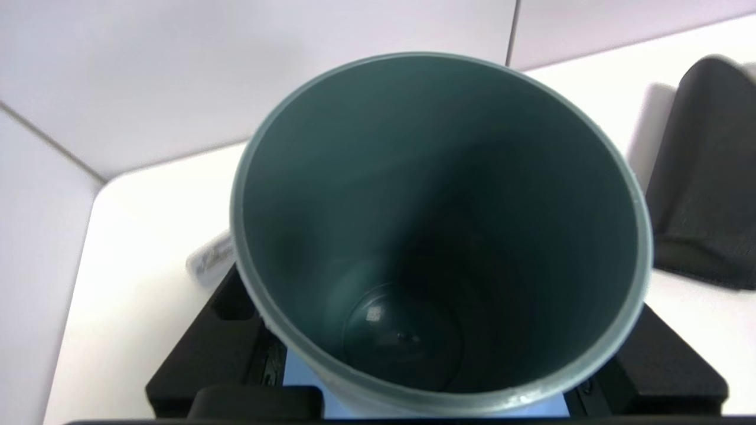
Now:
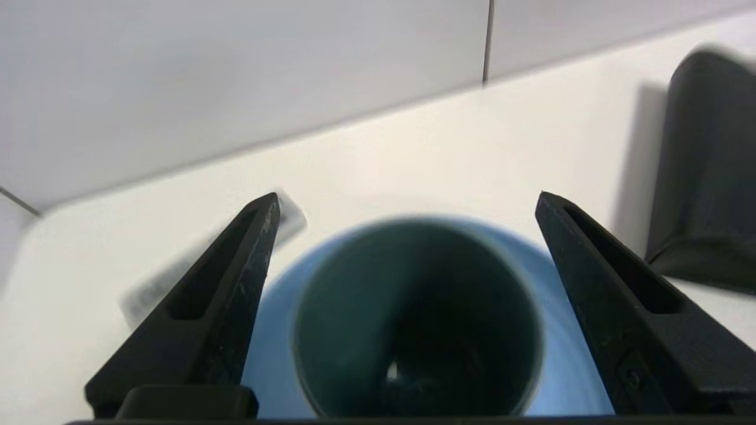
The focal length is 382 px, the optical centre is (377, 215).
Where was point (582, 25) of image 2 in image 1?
[603, 20]
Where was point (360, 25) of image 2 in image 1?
[395, 22]
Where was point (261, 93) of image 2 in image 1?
[302, 81]
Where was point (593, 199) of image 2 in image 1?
hidden
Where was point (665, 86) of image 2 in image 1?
[676, 85]
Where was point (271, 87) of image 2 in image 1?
[311, 76]
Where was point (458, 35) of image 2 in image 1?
[484, 30]
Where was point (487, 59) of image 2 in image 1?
[510, 52]
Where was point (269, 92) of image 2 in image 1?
[308, 80]
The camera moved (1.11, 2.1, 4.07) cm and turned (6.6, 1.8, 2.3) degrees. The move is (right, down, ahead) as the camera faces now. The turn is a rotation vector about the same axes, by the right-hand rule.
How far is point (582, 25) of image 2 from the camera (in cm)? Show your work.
Match in image 1: (603, 20)
Lens distortion: small
Without the rotation = (603, 20) rotated by (-6.6, -1.8, -2.3) degrees = (570, 67)
Shift in y = 67 - 25 = 42 px
Pixels from centre = 67 - 215 = -148 px
Depth = (focal length * move down - pixels from centre * move ahead) / shift = (382 * 2.1 - (-148) * 4.07) / 42 = (802.2 - (-602.36)) / 42 = 1404.56 / 42 = 33.4 cm
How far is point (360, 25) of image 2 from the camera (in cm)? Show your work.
Match in image 1: (395, 22)
Lens distortion: small
Without the rotation = (395, 22) rotated by (-6.6, -1.8, -2.3) degrees = (376, 74)
Shift in y = 74 - 25 = 49 px
Pixels from centre = 74 - 215 = -141 px
Depth = (focal length * move down - pixels from centre * move ahead) / shift = (382 * 2.1 - (-141) * 4.07) / 49 = (802.2 - (-573.87)) / 49 = 1376.07 / 49 = 28.1 cm
